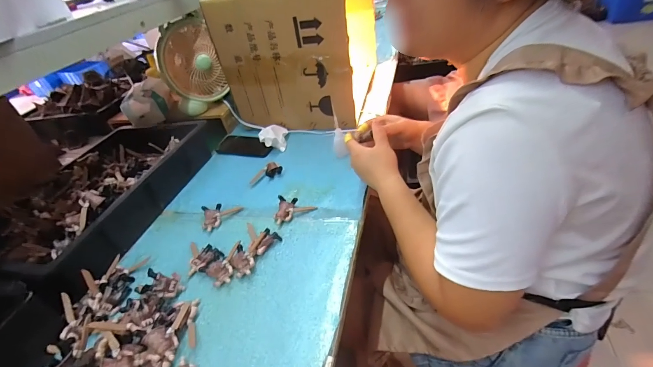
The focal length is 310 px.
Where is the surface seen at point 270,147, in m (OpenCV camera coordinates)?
(-0.137, -0.089, 0.760)

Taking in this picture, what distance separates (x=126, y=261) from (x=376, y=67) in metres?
0.889

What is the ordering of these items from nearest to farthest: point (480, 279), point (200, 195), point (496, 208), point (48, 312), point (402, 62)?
point (496, 208)
point (480, 279)
point (48, 312)
point (200, 195)
point (402, 62)

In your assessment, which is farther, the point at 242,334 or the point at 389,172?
the point at 389,172

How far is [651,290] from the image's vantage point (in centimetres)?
118.2

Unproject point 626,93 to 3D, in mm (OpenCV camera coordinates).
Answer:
(285, -86, 298)

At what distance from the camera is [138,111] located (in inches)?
34.08

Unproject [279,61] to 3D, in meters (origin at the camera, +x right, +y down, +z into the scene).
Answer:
(-0.107, -0.274, 0.698)

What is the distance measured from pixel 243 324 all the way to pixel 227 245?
15.4cm

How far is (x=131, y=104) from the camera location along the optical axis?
858 millimetres

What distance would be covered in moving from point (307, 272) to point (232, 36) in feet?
1.771

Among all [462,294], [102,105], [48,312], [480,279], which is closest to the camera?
[480,279]

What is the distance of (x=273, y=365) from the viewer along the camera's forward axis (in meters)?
0.390

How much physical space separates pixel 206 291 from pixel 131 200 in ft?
0.807

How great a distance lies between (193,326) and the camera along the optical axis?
17.52 inches

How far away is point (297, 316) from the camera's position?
43.4cm

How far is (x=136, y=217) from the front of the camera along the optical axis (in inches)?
23.63

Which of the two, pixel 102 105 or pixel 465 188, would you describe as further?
pixel 102 105

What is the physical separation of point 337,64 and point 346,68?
0.070 ft

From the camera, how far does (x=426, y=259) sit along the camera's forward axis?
1.401ft

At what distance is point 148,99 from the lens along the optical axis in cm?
87.1

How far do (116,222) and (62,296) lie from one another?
5.41 inches

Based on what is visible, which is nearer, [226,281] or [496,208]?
[496,208]
